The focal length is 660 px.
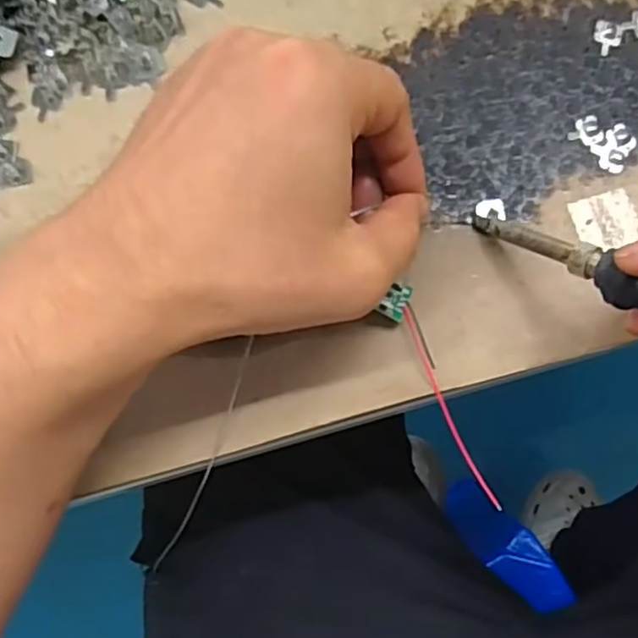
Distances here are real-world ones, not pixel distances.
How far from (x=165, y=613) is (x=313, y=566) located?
0.105m

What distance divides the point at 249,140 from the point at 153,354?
68 millimetres

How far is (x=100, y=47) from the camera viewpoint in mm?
310

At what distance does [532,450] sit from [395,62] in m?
0.712

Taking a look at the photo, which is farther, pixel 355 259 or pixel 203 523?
pixel 203 523

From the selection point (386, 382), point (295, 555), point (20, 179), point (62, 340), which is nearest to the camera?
point (62, 340)

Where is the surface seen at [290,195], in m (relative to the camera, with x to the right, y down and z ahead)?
(-0.006, -0.034, 0.204)

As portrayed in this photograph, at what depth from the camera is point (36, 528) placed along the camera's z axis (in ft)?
0.759

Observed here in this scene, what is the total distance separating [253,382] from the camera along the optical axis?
0.276 metres

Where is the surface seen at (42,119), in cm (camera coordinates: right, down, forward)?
(-10.9, -7.7, 31.2)

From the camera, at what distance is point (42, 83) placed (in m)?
0.312

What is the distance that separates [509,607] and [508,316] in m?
0.200

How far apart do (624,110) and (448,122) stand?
0.079 metres

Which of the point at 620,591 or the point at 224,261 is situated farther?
the point at 620,591

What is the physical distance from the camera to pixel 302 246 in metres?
0.207

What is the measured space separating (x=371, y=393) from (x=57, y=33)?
0.632 feet

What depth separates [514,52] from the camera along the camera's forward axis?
0.303m

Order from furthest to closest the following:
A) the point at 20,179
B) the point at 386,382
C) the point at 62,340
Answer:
the point at 20,179, the point at 386,382, the point at 62,340

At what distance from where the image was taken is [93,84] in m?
0.311

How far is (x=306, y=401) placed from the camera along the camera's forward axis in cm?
27.1

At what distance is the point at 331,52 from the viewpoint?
0.208 m

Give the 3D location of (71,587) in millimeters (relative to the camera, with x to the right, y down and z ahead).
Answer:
(-380, 425, 1056)

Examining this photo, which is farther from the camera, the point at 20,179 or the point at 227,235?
the point at 20,179
